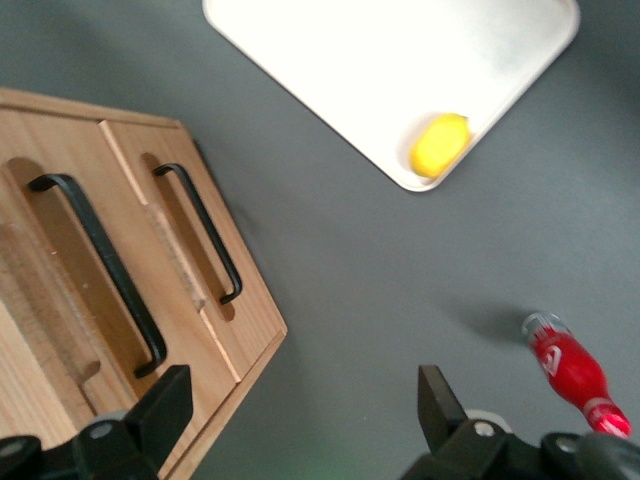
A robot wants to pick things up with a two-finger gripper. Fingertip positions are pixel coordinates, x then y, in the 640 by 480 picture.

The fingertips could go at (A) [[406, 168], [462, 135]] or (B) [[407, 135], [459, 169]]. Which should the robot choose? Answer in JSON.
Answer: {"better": "B", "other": "finger_hits_object"}

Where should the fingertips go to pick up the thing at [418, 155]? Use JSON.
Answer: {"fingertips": [[414, 128], [462, 162]]}

